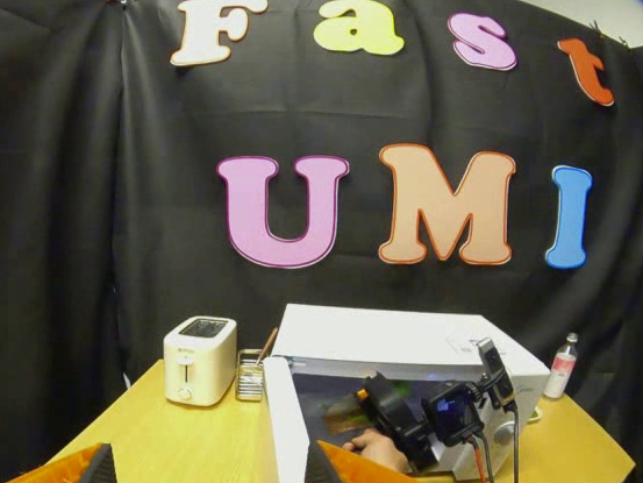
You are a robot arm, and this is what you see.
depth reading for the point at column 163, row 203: 85.1 cm
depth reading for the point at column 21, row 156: 53.5 cm
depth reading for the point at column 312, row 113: 84.5 cm
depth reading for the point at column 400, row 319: 61.9 cm
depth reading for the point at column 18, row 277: 52.3 cm
